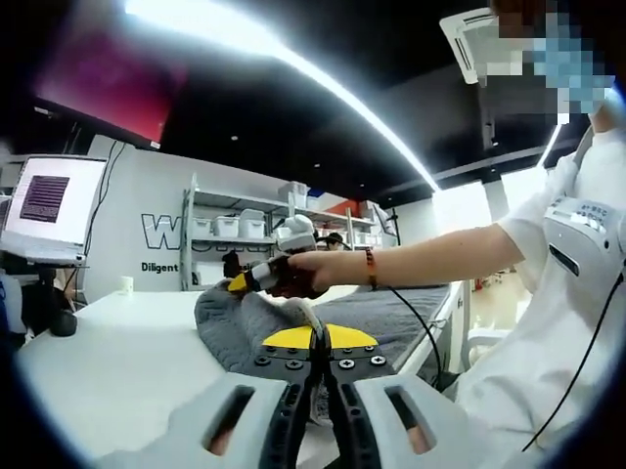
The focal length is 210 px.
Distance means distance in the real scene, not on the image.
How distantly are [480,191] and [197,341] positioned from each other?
20.513 ft

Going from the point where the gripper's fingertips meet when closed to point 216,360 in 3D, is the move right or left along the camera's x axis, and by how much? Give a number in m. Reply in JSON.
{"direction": "left", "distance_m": 0.117}

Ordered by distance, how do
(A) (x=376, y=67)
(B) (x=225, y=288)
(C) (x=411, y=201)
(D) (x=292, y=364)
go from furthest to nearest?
(C) (x=411, y=201) > (A) (x=376, y=67) > (B) (x=225, y=288) > (D) (x=292, y=364)

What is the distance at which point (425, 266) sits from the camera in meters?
0.270

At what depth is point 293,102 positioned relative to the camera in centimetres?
216.4

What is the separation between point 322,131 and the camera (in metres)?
2.779

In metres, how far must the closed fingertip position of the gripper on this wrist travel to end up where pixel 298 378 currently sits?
0.063

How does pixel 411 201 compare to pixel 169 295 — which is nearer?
pixel 169 295

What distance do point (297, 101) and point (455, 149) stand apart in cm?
336.7

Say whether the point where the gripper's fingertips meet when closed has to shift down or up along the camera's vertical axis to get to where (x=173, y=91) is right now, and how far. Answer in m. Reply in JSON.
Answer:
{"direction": "up", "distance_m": 0.473}

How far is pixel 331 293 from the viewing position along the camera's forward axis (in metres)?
0.779

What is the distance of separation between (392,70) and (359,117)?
2.961 ft

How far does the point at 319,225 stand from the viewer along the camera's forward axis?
435.0 centimetres

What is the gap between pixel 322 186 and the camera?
4.421 metres

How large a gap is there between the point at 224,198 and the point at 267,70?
5.512 feet

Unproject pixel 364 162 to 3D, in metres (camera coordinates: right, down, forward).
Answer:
(0.911, -1.366, 3.724)

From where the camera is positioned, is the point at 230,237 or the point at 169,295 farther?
the point at 230,237

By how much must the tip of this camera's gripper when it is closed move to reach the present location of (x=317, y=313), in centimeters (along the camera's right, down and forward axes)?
(0.4, 12.5, 31.2)

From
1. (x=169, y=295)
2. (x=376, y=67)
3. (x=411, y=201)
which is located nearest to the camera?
(x=169, y=295)

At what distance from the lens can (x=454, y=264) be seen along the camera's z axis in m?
0.253

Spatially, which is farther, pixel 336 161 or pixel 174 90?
pixel 336 161

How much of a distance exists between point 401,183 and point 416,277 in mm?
4999

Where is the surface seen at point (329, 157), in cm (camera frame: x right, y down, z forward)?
(21.9, -134.4, 347.1)

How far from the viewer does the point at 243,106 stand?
6.733ft

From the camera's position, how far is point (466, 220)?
14.700ft

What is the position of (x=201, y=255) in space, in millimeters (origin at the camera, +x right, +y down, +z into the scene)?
(-1600, 299, 2564)

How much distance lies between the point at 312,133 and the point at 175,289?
2925 mm
